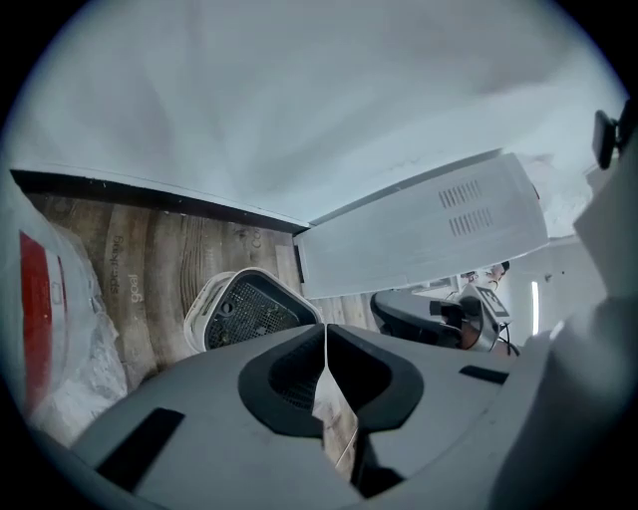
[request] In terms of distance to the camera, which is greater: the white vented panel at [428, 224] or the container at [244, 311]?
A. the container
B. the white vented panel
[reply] B
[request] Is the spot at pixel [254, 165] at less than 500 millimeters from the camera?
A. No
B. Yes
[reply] B
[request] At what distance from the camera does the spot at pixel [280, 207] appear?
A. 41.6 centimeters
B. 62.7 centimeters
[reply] A
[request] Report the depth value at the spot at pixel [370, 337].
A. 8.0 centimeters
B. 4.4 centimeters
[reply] A
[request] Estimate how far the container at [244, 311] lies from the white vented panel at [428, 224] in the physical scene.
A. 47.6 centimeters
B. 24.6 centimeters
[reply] A
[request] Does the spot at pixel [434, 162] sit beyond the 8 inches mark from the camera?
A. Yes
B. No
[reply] A
